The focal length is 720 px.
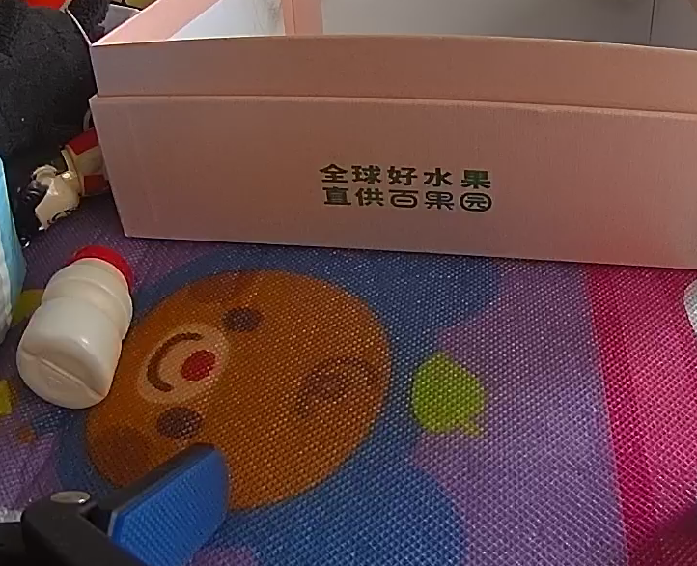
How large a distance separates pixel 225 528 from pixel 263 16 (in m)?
0.260

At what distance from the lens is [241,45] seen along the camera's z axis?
190 mm

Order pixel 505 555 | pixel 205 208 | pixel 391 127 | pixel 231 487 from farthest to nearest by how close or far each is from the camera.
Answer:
pixel 205 208
pixel 391 127
pixel 231 487
pixel 505 555

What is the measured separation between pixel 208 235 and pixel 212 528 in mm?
115

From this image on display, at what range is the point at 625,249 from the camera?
19.8 centimetres

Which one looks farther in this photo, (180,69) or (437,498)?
(180,69)

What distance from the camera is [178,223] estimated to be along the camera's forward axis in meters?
0.232

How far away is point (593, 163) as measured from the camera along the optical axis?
0.606 feet

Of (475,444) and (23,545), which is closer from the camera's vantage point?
(23,545)

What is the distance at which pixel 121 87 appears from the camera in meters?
0.206

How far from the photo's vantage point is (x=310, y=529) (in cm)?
14.8

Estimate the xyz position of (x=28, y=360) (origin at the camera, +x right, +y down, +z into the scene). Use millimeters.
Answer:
(-84, 20, 173)

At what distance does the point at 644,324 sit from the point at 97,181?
0.192 m

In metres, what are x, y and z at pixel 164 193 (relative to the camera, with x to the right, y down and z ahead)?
(-0.059, -0.028, 0.225)

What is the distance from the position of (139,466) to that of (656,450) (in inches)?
4.83

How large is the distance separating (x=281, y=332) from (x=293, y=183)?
4.5 cm

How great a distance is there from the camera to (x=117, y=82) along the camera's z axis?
0.206m

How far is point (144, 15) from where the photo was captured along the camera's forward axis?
0.228m

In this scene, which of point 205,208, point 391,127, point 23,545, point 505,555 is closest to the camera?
point 23,545

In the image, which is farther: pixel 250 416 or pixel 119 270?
pixel 119 270

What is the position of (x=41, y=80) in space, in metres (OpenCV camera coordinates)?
(-0.119, -0.075, 0.250)

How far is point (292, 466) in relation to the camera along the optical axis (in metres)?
0.162

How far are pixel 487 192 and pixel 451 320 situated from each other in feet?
0.122
